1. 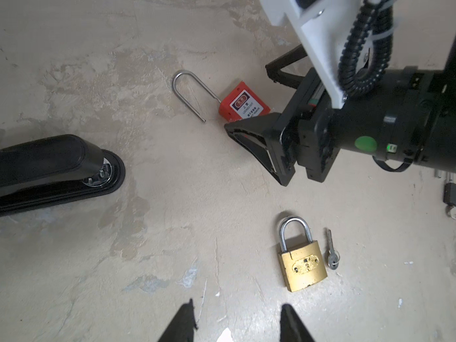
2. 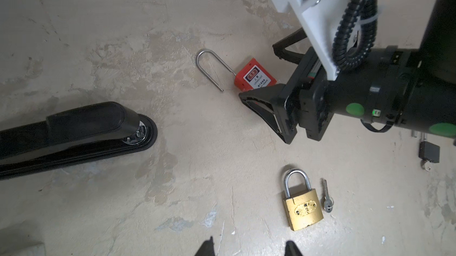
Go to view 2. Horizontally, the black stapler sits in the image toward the left.
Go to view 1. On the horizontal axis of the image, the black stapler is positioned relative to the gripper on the left.
